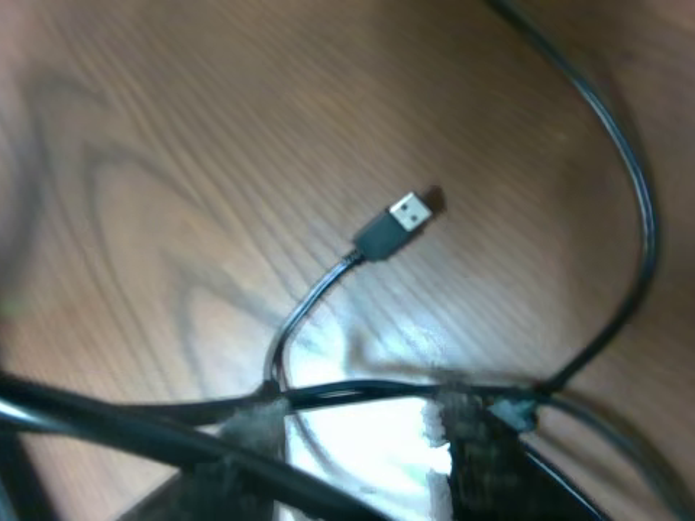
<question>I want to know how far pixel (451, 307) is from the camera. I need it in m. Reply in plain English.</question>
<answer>The camera is separated from pixel (451, 307) by 0.185 meters.</answer>
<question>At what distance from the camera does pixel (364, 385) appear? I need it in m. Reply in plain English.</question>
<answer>In this image, the depth of pixel (364, 385) is roughly 0.198 meters.</answer>
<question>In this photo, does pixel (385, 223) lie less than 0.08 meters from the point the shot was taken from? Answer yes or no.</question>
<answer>No.</answer>
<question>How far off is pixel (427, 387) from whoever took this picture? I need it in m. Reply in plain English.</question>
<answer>Measured from the camera, pixel (427, 387) is 0.186 meters away.</answer>
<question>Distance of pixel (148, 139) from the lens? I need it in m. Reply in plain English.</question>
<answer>In camera coordinates, pixel (148, 139) has a depth of 0.270 meters.</answer>
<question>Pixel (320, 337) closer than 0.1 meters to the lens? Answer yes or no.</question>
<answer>No.</answer>
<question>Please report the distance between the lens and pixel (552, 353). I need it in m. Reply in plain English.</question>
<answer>From where the picture was taken, pixel (552, 353) is about 0.168 meters away.</answer>
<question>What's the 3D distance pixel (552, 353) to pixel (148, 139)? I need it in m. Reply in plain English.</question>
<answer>Going straight from pixel (552, 353) to pixel (148, 139) covers 0.237 meters.</answer>
